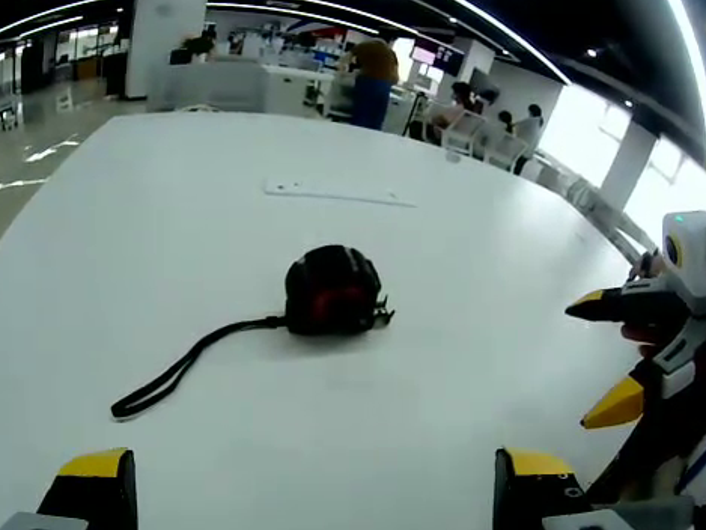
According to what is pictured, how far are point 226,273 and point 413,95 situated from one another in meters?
3.915

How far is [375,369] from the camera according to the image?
0.300 meters

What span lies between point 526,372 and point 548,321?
0.165m

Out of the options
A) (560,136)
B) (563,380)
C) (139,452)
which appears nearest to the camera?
(139,452)

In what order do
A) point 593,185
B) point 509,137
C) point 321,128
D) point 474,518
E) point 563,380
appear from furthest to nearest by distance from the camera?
point 593,185
point 509,137
point 321,128
point 563,380
point 474,518

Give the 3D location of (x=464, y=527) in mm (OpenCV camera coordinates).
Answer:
(99, 214, 189)

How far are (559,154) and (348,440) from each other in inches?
257.81

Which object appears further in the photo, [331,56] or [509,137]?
[331,56]

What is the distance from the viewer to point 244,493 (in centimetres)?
17.7

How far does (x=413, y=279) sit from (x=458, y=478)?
0.269 metres

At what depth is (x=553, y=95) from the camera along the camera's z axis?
4845mm

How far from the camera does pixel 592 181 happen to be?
14.324ft

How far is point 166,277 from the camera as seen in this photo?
12.36 inches

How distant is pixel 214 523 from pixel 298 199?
1.551 feet

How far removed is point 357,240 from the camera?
18.68 inches

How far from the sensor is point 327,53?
492.3cm

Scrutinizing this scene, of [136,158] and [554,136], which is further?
[554,136]

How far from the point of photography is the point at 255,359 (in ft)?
0.892

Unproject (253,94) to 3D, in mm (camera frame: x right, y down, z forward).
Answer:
(-344, -628, 1010)

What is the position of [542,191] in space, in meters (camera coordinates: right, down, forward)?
(0.978, -0.395, 1.424)

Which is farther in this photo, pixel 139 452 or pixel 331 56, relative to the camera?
pixel 331 56

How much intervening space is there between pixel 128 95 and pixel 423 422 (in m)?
5.926

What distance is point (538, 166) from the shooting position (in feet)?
15.726
